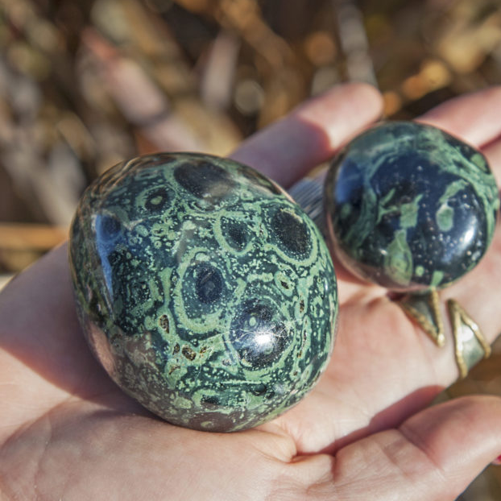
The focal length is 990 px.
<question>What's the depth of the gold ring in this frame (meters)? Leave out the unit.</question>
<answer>0.235</answer>
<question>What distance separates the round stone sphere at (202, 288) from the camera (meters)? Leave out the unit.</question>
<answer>0.199</answer>
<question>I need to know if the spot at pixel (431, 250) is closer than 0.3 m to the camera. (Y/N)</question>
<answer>Y.</answer>
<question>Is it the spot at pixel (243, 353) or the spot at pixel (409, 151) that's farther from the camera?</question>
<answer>spot at pixel (409, 151)</answer>
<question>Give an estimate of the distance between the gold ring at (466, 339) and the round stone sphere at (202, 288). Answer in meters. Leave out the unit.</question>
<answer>0.071</answer>
